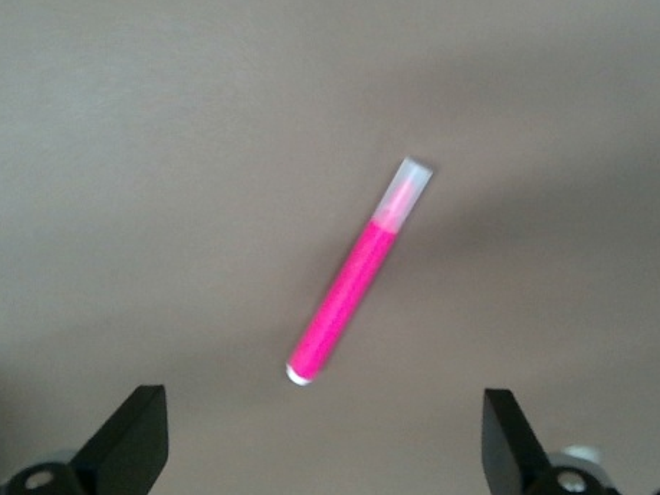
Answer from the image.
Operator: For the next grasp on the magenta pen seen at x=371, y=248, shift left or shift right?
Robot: right
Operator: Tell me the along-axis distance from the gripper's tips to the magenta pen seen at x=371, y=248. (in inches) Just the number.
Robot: 5.0
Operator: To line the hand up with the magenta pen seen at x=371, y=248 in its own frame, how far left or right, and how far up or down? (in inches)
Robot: right by 0.6 and up by 0.8
